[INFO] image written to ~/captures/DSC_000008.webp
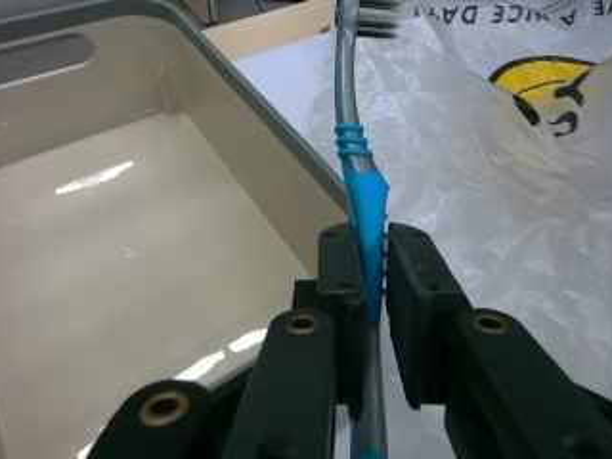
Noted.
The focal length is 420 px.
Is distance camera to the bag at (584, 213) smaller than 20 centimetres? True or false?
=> false
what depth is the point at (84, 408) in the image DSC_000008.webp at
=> The image puts the point at (84, 408) in the image DSC_000008.webp at a depth of 21.7 centimetres.
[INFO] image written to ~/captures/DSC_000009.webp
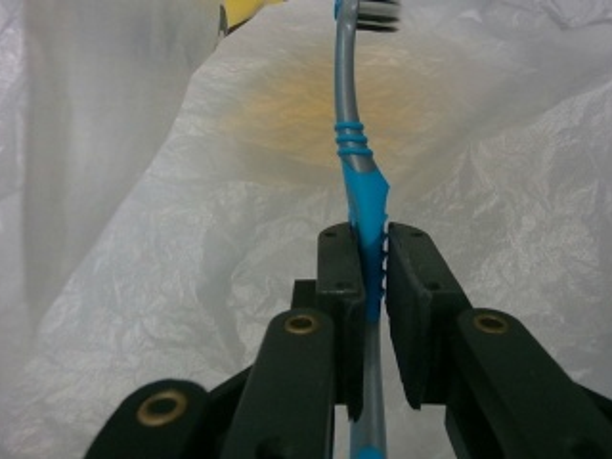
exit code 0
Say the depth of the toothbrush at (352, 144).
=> The image puts the toothbrush at (352, 144) at a depth of 10.7 centimetres.
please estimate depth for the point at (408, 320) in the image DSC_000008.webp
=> The point at (408, 320) in the image DSC_000008.webp lies at roughly 7.9 centimetres from the camera.
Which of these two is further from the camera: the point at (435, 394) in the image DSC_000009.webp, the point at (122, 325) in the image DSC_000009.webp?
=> Given the point at (435, 394) in the image DSC_000009.webp and the point at (122, 325) in the image DSC_000009.webp, the farther one from the lens is the point at (122, 325) in the image DSC_000009.webp.
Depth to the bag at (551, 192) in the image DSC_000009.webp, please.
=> The depth of the bag at (551, 192) in the image DSC_000009.webp is 19.3 centimetres.
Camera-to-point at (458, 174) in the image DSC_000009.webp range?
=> The distance between the lens and the point at (458, 174) in the image DSC_000009.webp is 20.3 centimetres.
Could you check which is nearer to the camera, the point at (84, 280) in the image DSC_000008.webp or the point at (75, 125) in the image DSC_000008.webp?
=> From the camera's viewpoint, the closer of the point at (84, 280) in the image DSC_000008.webp and the point at (75, 125) in the image DSC_000008.webp is the point at (84, 280) in the image DSC_000008.webp.
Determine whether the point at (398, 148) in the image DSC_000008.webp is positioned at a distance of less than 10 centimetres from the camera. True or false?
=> false
